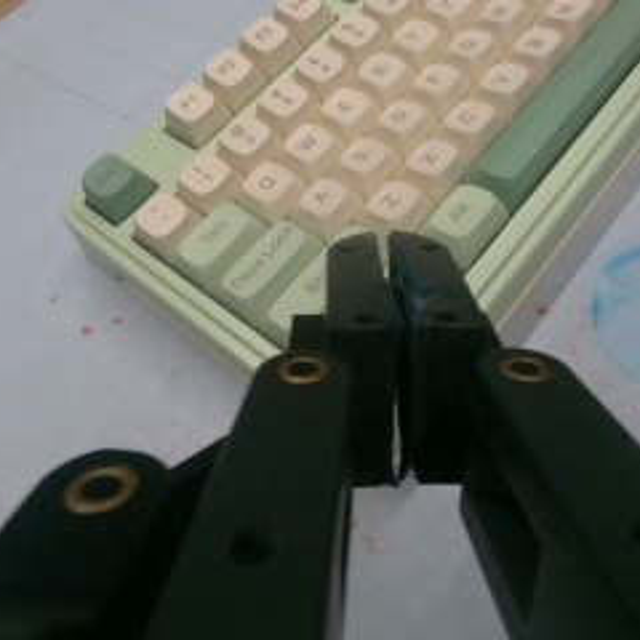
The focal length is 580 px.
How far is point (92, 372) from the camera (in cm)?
19.6
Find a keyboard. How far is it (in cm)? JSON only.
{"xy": [457, 121], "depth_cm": 17.6}
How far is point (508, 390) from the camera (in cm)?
7.2
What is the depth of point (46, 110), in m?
0.281
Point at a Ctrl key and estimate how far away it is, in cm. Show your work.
Pixel: (118, 188)
Endpoints: (92, 209), (131, 169)
Apparent size = sqrt((131 - 92)^2 + (209 - 169)^2) = 56 px
Real size ≈ 1.8 cm
Distance = focal length * real size / apparent size = 580 * 1.8 / 56 = 18.6 cm
